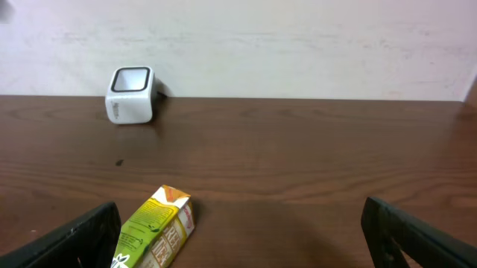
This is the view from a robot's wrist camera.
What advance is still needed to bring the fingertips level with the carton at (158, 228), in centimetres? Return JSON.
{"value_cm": 8.7}
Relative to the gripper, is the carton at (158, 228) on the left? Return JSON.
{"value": true}
